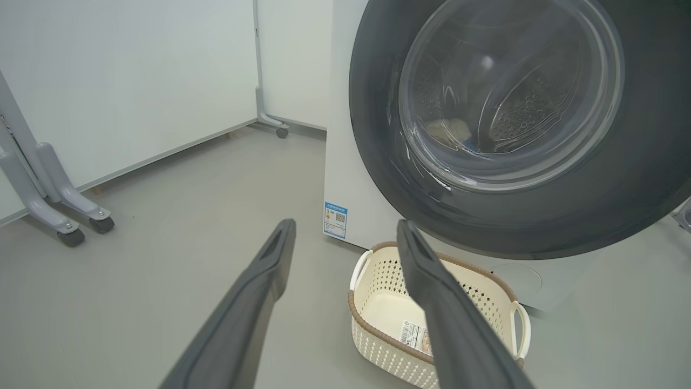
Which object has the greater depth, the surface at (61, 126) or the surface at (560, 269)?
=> The surface at (61, 126), by depth.
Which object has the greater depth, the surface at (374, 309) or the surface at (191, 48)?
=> The surface at (191, 48), by depth.
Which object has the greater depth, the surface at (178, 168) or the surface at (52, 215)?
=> The surface at (178, 168), by depth.
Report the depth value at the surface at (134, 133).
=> Around 939 millimetres.
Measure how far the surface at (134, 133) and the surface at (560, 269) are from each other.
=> 1331 millimetres
